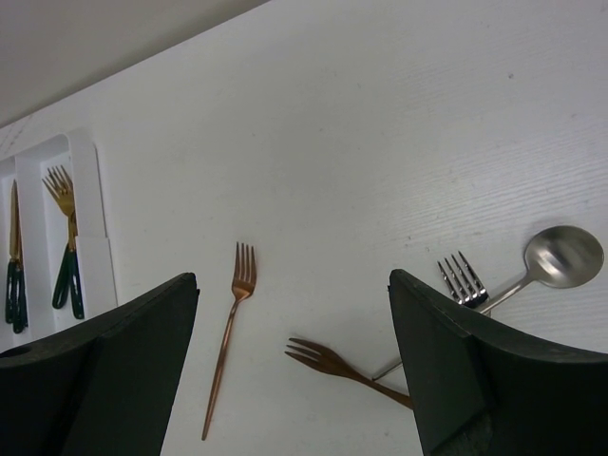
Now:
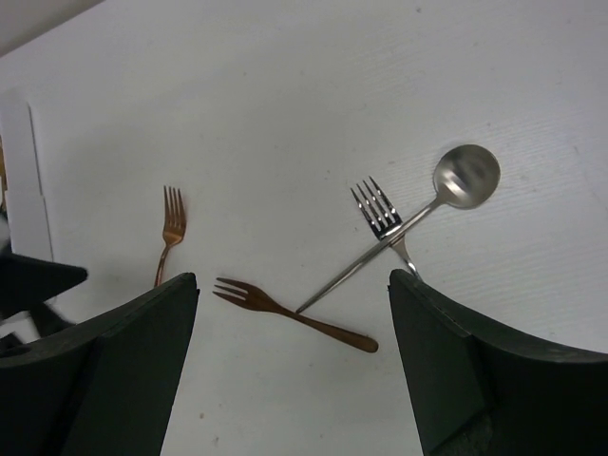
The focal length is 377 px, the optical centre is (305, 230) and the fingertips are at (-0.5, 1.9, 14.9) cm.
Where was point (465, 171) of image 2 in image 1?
[564, 252]
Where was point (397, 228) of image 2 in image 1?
[483, 303]
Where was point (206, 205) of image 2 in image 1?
[278, 262]
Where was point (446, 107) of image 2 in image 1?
[538, 180]
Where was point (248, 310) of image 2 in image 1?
[321, 372]
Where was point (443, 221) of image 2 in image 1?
[534, 300]
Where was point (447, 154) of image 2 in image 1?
[543, 232]
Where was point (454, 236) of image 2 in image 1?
[545, 315]
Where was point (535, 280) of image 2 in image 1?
out of view
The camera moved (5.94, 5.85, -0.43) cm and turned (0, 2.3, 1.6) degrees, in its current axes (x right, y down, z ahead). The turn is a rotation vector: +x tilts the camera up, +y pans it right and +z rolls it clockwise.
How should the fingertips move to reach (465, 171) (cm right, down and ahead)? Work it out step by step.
In image 1: (564, 252)
Lens distortion: small
With the camera's turn undone = (564, 252) rotated by (0, -2.3, -1.6) degrees = (543, 245)
Shift in x = 543 - 465 = 78 px
Pixels from centre = 543 - 305 = 238 px
Depth = (focal length · move right - pixels from centre · move ahead) / shift = (377 · 5.94 - 238 · (-0.43)) / 78 = (2239.38 - (-102.34)) / 78 = 2341.72 / 78 = 30.0 cm
Right of the camera ≈ 12.9 cm
Down from the camera ≈ -4.8 cm
Offset = (right, down, depth) - fingertips = (12.9, -4.8, 30.0) - (-0.5, 1.9, 14.9) = (13.4, -6.7, 15.1) cm
Between the fingers? no
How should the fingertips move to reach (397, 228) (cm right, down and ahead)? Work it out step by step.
In image 1: (483, 303)
Lens distortion: small
With the camera's turn undone = (483, 303) rotated by (0, -2.3, -1.6) degrees = (467, 297)
Shift in x = 467 - 397 = 70 px
Pixels from centre = 467 - 305 = 162 px
Depth = (focal length · move right - pixels from centre · move ahead) / shift = (377 · 5.94 - 162 · (-0.43)) / 70 = (2239.38 - (-69.66)) / 70 = 2309.04 / 70 = 33.0 cm
Right of the camera = (x - centre x) · depth / focal length = (397 - 305) · 33.0 / 377 = 8.1 cm
Down from the camera = (y - centre y) · depth / focal length = (228 - 230) · 33.0 / 377 = -0.2 cm
Offset = (right, down, depth) - fingertips = (8.1, -0.2, 33.0) - (-0.5, 1.9, 14.9) = (8.6, -2.1, 18.1) cm
Between the fingers? no
